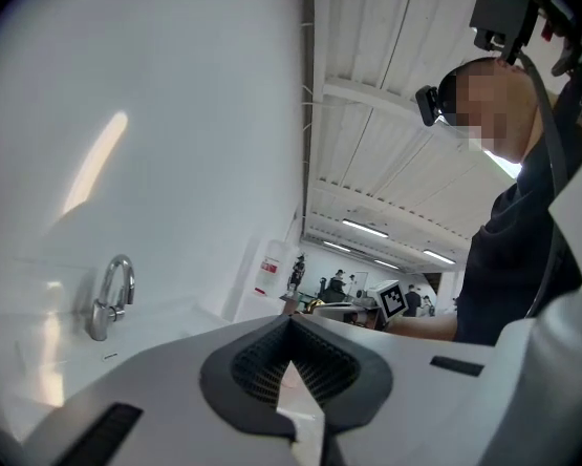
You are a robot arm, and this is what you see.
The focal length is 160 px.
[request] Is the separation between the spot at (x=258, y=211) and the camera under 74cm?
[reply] no
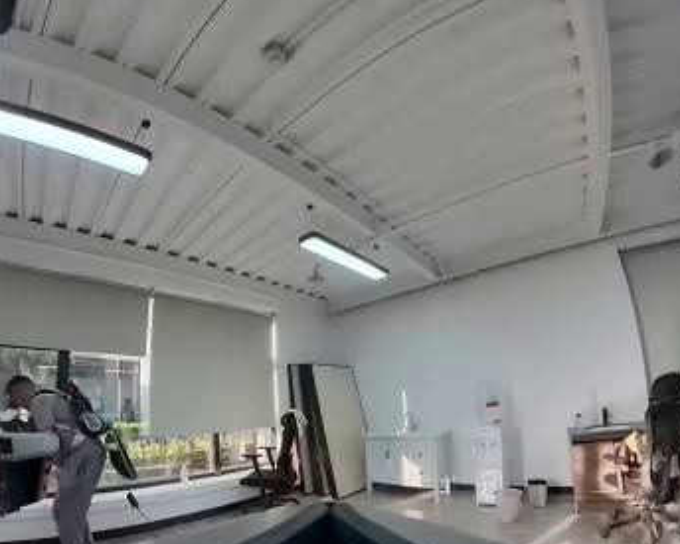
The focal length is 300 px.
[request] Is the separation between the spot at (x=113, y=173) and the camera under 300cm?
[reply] yes
